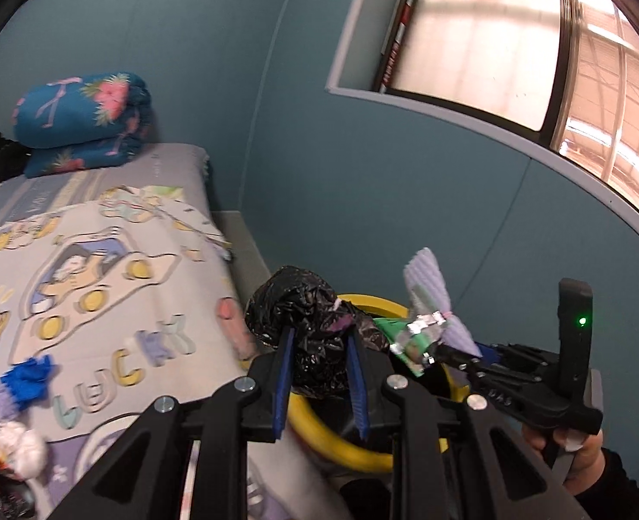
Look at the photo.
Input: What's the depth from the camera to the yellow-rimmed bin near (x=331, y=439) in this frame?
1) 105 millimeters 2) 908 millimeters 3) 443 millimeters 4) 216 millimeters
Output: 4)
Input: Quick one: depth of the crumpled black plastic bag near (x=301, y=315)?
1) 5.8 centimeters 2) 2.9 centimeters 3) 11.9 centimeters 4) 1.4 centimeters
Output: 3)
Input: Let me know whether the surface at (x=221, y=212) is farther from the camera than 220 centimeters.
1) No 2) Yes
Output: 1)
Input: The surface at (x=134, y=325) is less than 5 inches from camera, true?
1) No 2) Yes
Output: 1)
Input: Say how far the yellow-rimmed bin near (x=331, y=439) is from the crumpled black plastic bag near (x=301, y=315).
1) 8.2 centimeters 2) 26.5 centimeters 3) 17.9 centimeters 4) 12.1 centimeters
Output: 3)
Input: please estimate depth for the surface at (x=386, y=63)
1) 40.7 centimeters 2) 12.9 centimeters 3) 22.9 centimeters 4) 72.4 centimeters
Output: 4)
